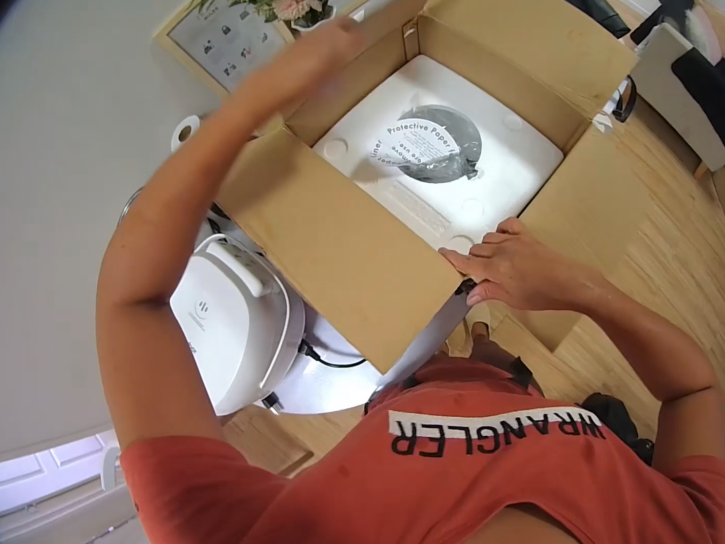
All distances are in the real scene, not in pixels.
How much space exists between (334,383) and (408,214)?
1.152 ft

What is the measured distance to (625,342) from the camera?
0.674 ft

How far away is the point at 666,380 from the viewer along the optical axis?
0.184 m

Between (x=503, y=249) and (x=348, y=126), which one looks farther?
(x=348, y=126)

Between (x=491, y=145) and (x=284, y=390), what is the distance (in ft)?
1.898

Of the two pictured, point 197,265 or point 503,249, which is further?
point 197,265

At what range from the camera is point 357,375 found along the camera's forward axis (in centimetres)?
57.4

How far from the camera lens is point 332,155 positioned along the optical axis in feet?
1.505

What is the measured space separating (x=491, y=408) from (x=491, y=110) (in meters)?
0.412

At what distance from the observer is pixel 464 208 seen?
412mm

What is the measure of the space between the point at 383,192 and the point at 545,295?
27.0 centimetres

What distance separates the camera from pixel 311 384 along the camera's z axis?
0.588m

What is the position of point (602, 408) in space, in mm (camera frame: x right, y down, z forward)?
(927, 539, 884)

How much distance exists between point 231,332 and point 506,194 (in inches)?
16.88

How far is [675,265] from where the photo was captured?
0.980 metres

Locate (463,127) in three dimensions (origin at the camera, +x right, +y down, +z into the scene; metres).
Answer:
(0.164, -0.250, 0.481)

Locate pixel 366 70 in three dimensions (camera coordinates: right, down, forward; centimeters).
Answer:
(-0.5, -31.0, 41.6)

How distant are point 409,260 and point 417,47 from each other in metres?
0.399

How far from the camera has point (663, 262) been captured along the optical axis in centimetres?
99.7

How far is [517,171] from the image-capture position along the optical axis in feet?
1.301
